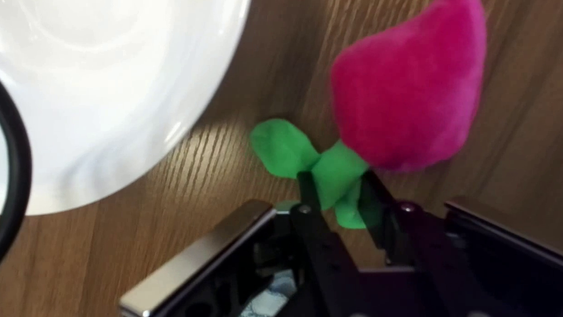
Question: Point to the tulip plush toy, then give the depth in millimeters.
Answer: column 392, row 102, 134 mm

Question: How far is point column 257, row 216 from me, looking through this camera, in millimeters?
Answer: 119

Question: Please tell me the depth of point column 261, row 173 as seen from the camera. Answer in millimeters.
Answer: 188

